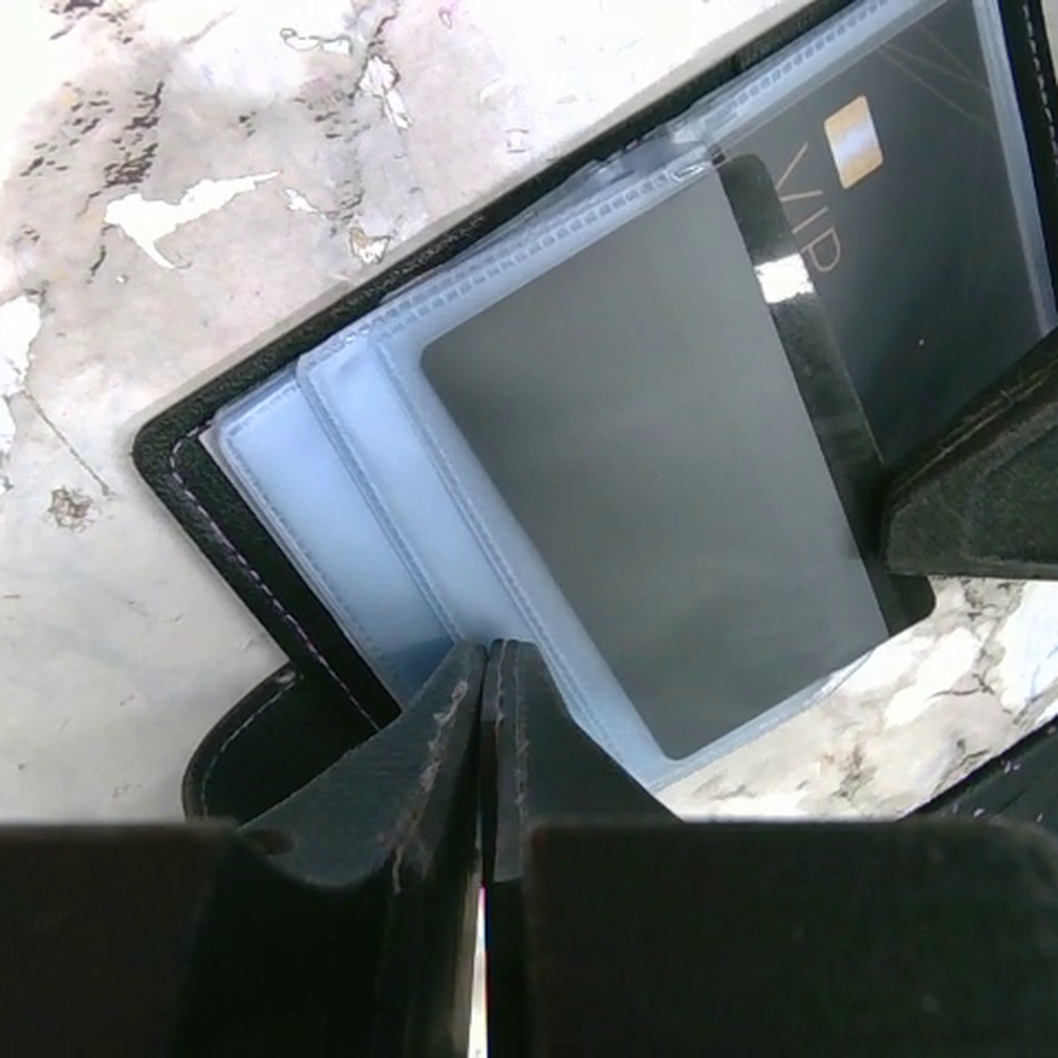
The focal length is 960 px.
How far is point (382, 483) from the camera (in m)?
0.135
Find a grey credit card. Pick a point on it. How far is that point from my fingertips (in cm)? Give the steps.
Where the fingertips would meet: pixel (493, 661), depth ≈ 14.9 cm
Grey credit card: pixel (611, 384), depth ≈ 14.0 cm
Ahead = object depth - fingertip depth = 14.0 - 14.9 = -0.9 cm
Right of the fingertips ≈ 1.8 cm
Down from the fingertips ≈ -4.2 cm
Straight-line distance = sqrt(ahead^2 + right^2 + down^2) = sqrt((-0.9)^2 + 1.8^2 + (-4.2)^2) = 4.7 cm
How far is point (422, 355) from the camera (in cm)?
13.0
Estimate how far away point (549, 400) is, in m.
0.138
